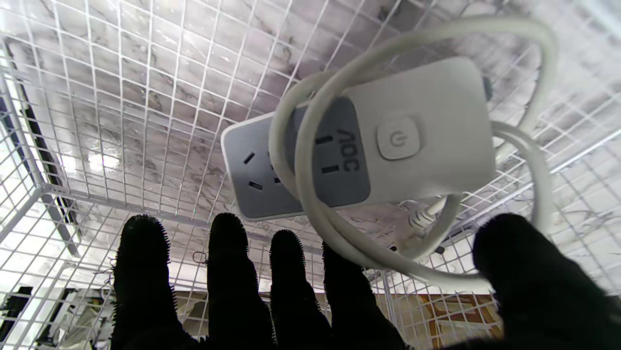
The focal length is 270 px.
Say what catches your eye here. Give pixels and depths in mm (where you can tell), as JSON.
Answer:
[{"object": "white power strip", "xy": [388, 146], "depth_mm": 110}, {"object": "white mesh drawer", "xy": [73, 146]}]

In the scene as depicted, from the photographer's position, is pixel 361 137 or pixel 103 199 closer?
pixel 361 137

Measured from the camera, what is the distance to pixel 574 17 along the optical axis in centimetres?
13.1

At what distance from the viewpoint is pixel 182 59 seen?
153 mm

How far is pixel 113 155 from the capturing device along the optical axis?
0.21 meters

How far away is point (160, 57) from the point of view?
0.15 m

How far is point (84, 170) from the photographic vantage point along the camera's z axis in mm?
225

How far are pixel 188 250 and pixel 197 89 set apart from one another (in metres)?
0.23

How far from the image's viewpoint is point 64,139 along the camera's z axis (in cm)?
20.0

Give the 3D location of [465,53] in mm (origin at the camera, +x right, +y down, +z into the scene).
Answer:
(90, -69, 147)

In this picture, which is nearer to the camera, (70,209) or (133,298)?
(133,298)

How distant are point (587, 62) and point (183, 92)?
0.24 m

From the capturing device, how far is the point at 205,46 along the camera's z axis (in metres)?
0.15

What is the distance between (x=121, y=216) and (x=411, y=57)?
0.985 feet

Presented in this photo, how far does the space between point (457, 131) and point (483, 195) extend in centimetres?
17.4

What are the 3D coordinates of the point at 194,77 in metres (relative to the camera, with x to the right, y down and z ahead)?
(-0.067, -0.061, 0.162)

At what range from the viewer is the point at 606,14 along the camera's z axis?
5.10 inches
